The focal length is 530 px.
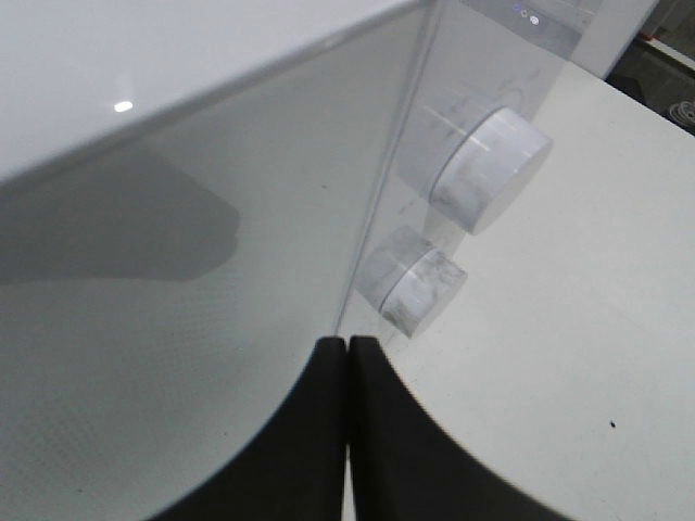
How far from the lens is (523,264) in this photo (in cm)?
39.6

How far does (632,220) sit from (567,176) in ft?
0.21

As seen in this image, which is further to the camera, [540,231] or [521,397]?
[540,231]

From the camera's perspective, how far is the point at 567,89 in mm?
549

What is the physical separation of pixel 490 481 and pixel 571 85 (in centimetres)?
56.6

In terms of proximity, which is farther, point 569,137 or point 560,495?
point 569,137

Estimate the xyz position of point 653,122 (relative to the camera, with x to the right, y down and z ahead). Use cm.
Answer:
(30.4, -11.4, 53.5)

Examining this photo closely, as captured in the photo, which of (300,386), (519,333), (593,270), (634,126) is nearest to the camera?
(300,386)

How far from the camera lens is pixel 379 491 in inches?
2.52

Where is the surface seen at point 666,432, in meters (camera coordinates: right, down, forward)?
(0.196, 0.120, 0.330)

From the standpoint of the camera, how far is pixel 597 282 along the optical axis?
0.40 m

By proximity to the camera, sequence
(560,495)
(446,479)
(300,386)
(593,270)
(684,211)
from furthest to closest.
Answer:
(684,211) → (593,270) → (560,495) → (300,386) → (446,479)

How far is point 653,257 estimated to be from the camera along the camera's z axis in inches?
16.54

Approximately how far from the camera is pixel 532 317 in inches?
14.49

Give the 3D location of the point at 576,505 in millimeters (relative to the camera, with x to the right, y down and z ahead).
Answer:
(126, 147, 296)

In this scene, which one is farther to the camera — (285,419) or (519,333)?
(519,333)

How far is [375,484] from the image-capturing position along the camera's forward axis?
0.07 meters

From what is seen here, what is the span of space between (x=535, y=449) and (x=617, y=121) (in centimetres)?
35.6

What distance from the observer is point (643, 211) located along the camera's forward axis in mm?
452

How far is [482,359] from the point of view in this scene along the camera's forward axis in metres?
0.34

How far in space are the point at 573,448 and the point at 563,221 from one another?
0.599 feet

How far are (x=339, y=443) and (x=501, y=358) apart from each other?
0.939 feet
